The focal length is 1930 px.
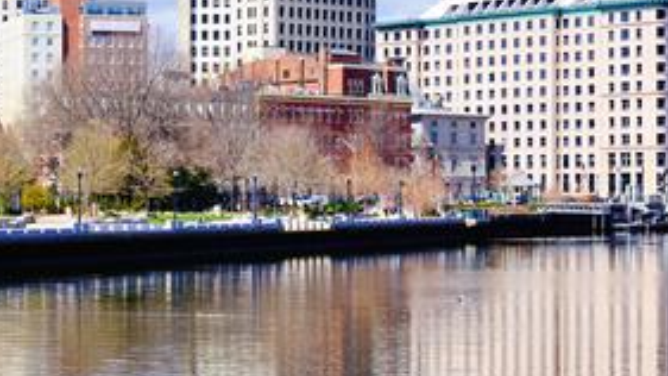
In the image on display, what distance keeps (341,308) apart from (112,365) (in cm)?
2694

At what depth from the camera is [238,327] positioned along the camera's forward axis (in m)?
67.6

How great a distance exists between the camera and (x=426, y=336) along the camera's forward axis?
64.1 meters

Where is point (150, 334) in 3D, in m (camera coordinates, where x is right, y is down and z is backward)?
(-6.04, 4.82, -63.72)

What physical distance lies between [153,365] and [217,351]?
16.1 ft

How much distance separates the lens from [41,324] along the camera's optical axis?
6801 centimetres

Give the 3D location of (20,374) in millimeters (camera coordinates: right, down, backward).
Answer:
(-8177, 4862, -50335)

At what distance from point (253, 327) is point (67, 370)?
1682cm

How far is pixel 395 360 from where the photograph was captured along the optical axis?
55347mm

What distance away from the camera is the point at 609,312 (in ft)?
254

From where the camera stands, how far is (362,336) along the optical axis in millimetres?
63719

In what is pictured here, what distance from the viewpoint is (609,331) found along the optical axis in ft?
220

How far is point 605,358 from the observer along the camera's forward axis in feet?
187

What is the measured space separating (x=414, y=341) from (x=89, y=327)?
12.0 metres

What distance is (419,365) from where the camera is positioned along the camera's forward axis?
2129 inches

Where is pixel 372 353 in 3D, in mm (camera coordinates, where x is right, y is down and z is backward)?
(1133, 4925, -57626)
